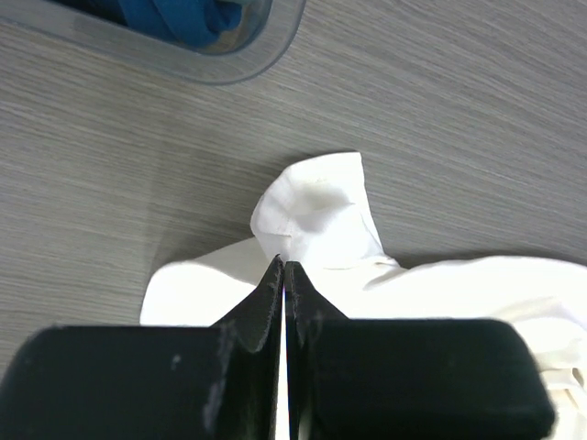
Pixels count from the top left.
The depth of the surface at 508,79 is 30.2 cm.
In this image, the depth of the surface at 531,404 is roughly 3.0 cm.
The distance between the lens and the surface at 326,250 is 26.1 cm.
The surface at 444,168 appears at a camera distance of 30.5 cm.
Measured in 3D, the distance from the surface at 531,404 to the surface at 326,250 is 23.1 cm.
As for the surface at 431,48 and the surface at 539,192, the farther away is the surface at 539,192.
